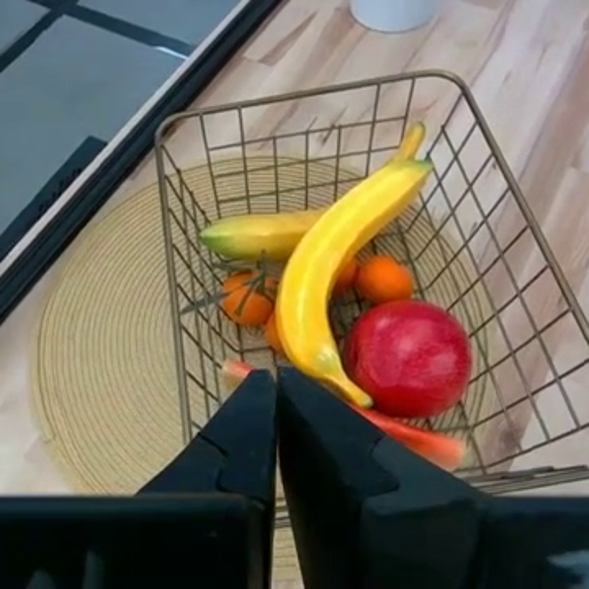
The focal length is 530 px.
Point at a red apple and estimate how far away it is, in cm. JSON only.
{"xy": [408, 360], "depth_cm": 33.7}
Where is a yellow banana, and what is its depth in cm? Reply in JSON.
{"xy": [375, 202], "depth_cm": 38.5}
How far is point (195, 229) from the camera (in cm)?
48.2
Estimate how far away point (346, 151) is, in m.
0.511
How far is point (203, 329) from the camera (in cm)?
43.5
